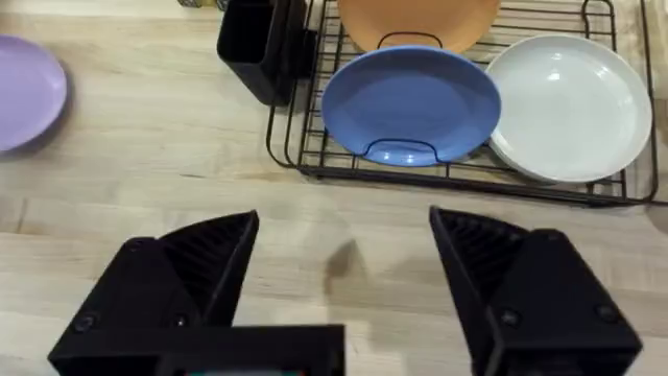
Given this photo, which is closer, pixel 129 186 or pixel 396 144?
pixel 396 144

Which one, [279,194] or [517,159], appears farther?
[279,194]

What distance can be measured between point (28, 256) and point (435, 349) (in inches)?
19.61

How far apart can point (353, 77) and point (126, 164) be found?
12.74 inches

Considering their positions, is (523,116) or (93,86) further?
(93,86)

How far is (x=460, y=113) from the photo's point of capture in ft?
1.29

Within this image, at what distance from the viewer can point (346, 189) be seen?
0.46 metres

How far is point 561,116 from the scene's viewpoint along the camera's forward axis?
43.7cm

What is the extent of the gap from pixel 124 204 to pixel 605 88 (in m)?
0.59

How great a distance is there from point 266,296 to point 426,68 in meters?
0.30

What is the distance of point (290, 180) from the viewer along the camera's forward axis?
47.1 cm

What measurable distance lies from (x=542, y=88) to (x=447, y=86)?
15.4 centimetres

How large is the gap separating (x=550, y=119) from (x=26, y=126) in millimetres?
669

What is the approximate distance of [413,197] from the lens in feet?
1.49

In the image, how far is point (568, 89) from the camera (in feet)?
1.45

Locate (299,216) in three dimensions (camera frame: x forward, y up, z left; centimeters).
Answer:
(45.8, -4.1, 4.7)

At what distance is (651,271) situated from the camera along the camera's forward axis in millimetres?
414

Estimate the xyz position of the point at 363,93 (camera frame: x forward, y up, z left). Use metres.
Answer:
(0.391, 0.091, -0.026)

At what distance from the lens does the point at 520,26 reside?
1.654 ft

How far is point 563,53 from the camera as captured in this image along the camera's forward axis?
0.44 meters

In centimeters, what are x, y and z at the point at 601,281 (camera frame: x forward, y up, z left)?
(41.6, -10.8, -28.7)

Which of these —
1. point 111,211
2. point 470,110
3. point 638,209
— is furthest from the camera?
point 111,211

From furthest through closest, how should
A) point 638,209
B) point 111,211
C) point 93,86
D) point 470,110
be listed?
point 93,86 > point 111,211 > point 638,209 > point 470,110
